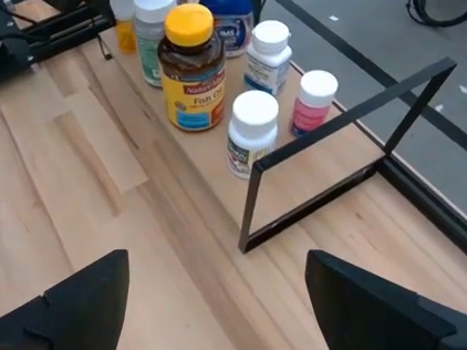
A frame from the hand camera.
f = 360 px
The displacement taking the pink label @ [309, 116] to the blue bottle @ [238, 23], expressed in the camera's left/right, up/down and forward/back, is 0.069 metres left, 0.135 metres up and 0.065 metres forward.
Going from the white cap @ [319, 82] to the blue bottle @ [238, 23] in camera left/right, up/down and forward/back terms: 0.072 metres left, 0.104 metres up and 0.086 metres forward.
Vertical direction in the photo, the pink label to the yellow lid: up.
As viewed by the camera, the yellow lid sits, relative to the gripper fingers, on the left.
